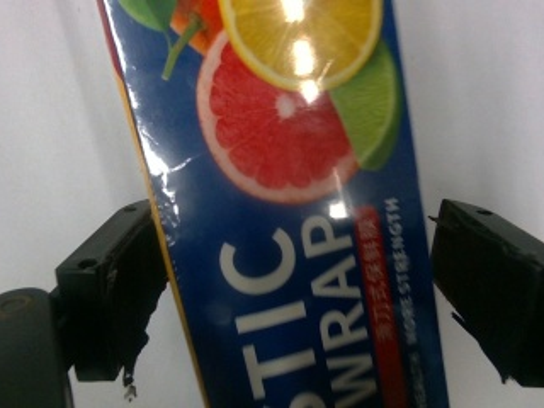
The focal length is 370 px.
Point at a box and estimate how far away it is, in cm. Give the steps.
Location: (262, 80)
Endpoints: (158, 219), (418, 183)
Apparent size = sqrt((418 - 158)^2 + (219 - 183)^2) = 262 px
Real size: about 5.0 cm
Distance = focal length * real size / apparent size = 370 * 5.0 / 262 = 7.1 cm
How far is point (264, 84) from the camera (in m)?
0.065
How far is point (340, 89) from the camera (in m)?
0.067
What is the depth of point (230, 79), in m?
0.064
